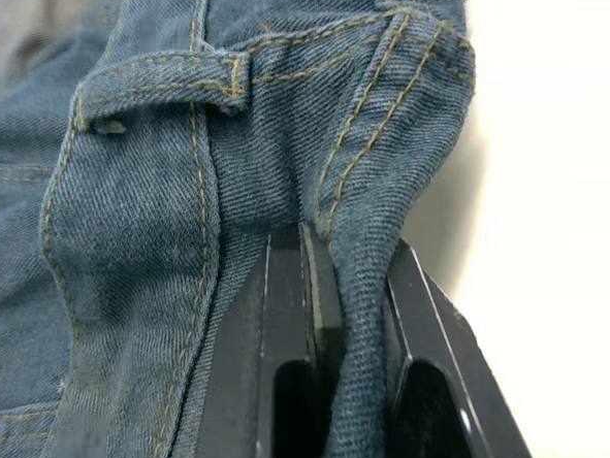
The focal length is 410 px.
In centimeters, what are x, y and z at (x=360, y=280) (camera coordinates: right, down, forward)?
(0.9, 0.8, 6.4)

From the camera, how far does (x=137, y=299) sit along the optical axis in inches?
3.80

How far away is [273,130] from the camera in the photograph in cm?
9.3

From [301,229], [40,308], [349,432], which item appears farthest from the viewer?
[40,308]

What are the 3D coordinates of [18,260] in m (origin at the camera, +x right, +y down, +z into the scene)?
(-0.084, 0.009, 0.117)

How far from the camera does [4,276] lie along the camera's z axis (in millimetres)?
118

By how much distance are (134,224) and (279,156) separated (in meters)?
0.036

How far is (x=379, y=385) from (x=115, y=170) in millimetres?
73

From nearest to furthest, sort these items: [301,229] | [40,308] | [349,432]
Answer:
[349,432] < [301,229] < [40,308]

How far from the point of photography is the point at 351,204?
0.075 metres

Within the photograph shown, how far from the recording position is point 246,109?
92 mm

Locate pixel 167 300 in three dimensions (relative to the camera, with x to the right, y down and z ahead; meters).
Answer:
(-0.032, 0.017, 0.094)

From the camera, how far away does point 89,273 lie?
9.2 cm

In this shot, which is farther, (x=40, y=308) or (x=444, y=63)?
(x=40, y=308)

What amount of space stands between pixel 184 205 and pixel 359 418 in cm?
5.8

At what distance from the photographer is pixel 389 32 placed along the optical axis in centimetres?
8.4

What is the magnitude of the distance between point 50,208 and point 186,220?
1.16 inches

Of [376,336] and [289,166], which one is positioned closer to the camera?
[376,336]

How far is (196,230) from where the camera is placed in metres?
0.091

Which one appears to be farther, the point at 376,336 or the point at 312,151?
the point at 312,151

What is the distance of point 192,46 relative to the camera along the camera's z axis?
101 mm

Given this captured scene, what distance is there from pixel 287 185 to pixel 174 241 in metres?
0.028

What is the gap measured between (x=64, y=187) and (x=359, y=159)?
0.065 m
